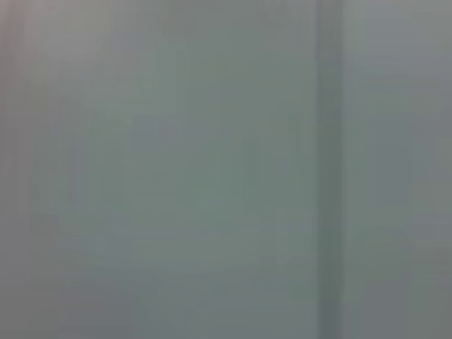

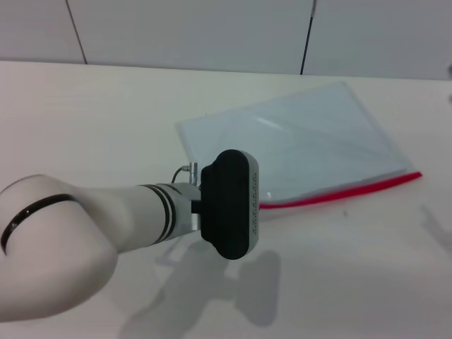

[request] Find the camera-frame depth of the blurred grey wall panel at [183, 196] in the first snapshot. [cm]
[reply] about 53.4 centimetres
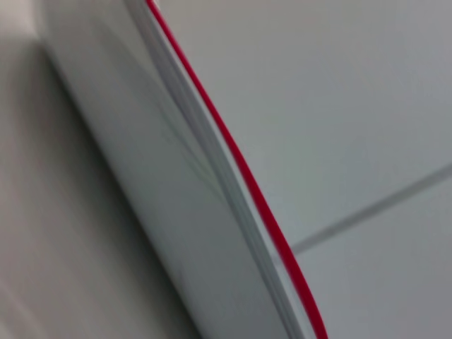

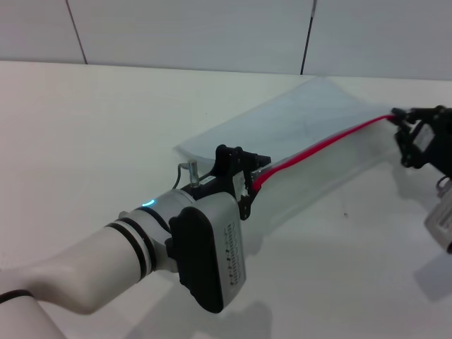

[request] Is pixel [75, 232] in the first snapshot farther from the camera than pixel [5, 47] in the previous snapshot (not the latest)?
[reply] yep
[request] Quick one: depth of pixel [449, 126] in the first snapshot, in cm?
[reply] about 45.8 centimetres
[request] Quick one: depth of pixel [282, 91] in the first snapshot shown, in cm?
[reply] about 52.8 centimetres
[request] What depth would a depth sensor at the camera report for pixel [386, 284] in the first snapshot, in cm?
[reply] about 43.8 centimetres
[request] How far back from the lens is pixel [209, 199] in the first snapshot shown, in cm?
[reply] about 52.3 centimetres
